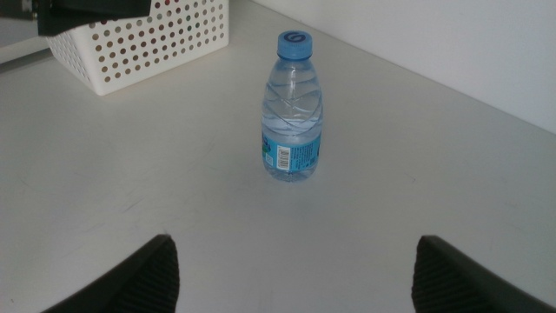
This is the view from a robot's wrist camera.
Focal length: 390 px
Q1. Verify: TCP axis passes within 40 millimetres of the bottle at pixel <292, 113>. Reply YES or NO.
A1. YES

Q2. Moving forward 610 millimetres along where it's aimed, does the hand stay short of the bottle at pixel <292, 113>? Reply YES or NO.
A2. NO

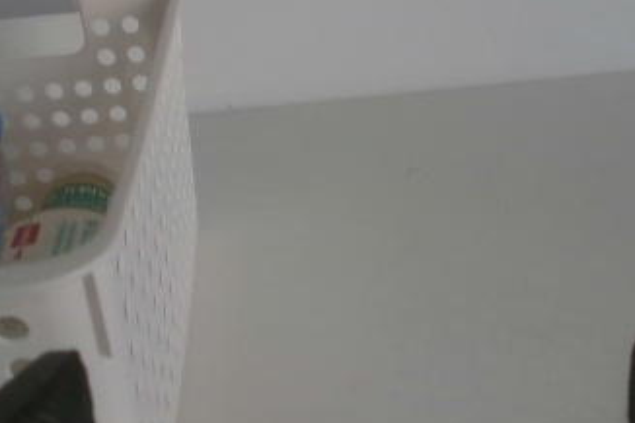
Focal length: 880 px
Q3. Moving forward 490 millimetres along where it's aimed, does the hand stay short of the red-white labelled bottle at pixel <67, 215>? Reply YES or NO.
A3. NO

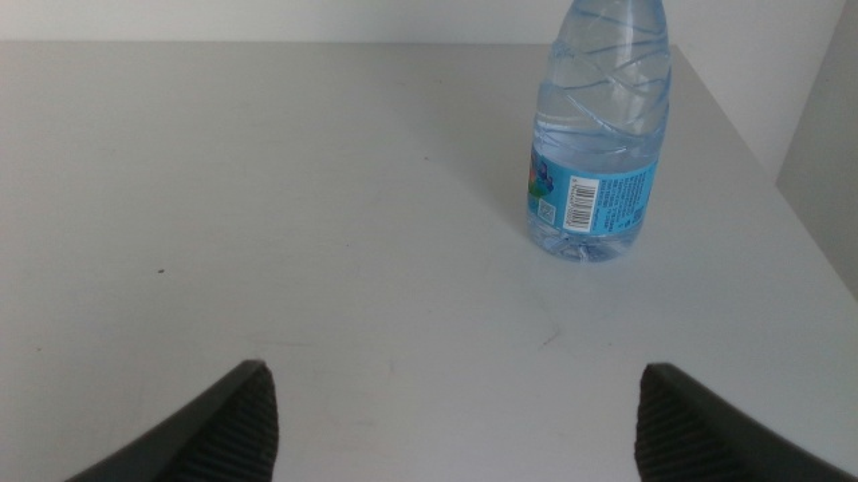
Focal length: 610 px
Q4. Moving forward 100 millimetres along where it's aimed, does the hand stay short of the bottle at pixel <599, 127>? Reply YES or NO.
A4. YES

